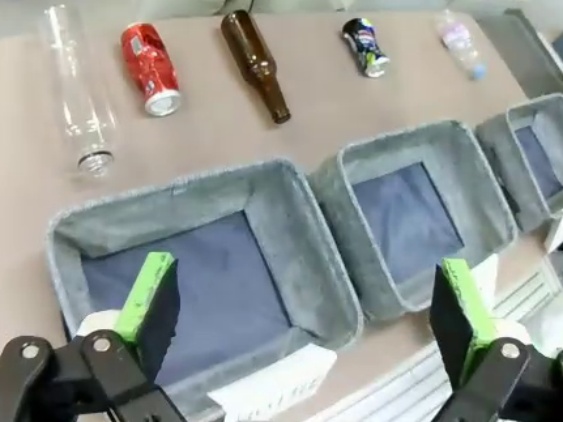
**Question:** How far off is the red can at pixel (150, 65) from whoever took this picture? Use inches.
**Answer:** 24.0

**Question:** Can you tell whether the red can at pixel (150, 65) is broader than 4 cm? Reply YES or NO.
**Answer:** YES.

